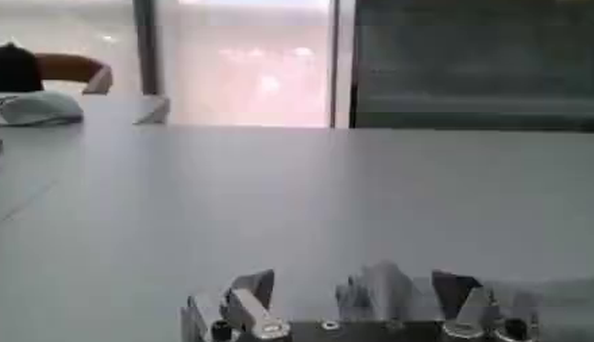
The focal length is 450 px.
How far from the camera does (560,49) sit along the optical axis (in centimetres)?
144.7

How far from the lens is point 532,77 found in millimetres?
1436

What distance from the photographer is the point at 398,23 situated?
4.697 feet

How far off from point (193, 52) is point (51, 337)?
1.567 metres

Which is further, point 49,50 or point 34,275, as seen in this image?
point 49,50

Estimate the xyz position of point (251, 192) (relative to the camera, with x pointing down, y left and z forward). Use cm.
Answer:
(2.0, 4.1, 41.7)

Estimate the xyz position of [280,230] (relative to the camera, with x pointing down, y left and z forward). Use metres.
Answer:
(0.046, 0.013, 0.350)

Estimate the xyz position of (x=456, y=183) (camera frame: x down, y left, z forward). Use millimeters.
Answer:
(12, -162, 440)

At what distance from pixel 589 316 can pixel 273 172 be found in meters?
0.306

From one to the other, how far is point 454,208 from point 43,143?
18.68 inches

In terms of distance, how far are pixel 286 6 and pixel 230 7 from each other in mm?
206

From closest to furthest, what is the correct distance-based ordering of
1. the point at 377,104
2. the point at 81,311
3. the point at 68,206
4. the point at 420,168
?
the point at 81,311
the point at 68,206
the point at 420,168
the point at 377,104

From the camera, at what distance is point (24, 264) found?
305 millimetres

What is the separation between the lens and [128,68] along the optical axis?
1735 millimetres

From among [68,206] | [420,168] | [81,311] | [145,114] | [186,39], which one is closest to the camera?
[81,311]

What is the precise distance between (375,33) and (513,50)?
0.475 m

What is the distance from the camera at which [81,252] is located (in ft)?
1.050

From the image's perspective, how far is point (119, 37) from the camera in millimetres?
1697

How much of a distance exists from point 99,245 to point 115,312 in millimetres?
85

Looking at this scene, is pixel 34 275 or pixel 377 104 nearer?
pixel 34 275

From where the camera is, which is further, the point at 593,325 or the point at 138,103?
the point at 138,103

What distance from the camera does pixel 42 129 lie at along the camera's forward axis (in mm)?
605

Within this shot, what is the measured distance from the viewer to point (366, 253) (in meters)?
0.311
